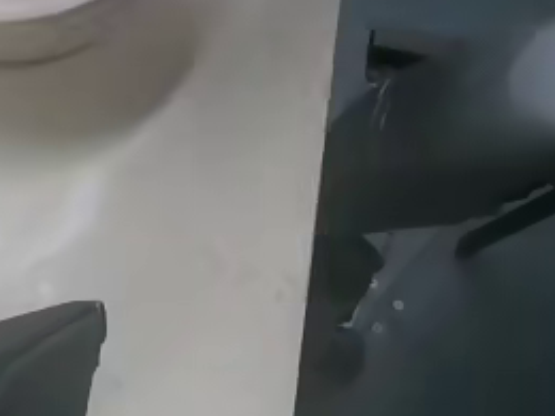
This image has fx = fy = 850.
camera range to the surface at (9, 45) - 303 millimeters
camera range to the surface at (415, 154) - 545 millimeters
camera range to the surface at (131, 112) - 319 millimeters
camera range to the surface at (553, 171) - 473 millimeters
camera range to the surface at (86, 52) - 327 millimeters
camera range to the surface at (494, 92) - 488 millimeters
